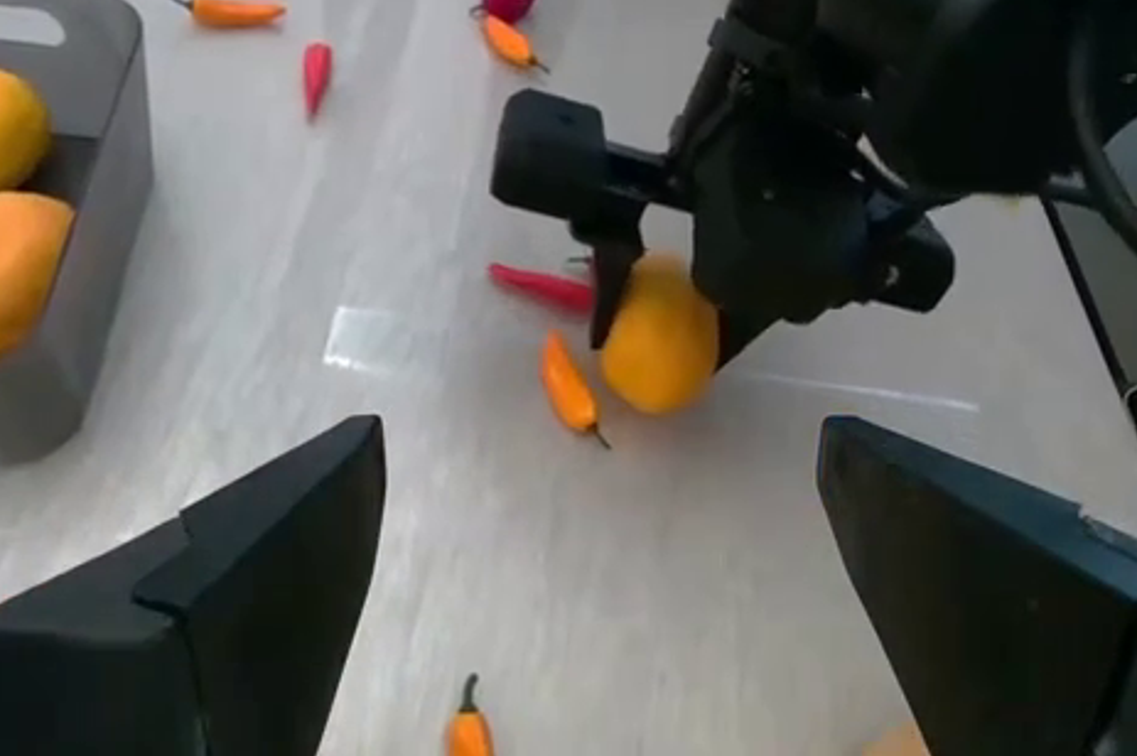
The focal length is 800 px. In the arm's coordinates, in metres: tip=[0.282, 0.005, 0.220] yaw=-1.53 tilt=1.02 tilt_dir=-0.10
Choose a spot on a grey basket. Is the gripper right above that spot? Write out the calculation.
Grey basket: pixel (84, 197)
Going straight down, the gripper lands at: (432, 753)
Gap right in the picture ≈ -0.150 m
Gap up in the picture ≈ 0.162 m
Picture right, in the arm's axes = (cos(yaw), sin(yaw)) = (cos(-1.53), sin(-1.53)) = (0.041, -0.999)
Picture up, in the arm's axes = (-sin(yaw), cos(yaw)) = (0.999, 0.041)
Move = gap right × picture right + gap up × picture up = -0.150 × (0.041, -0.999) + 0.162 × (0.999, 0.041) = (0.156, 0.156) m
Goal = tip + move = (0.282, 0.005) + (0.156, 0.156) = (0.438, 0.161) m
Length of the move = √(0.156² + 0.156²) = 0.221 m
Lined up (within 0.02 m)? 0.221 ≥ 0.02, so no
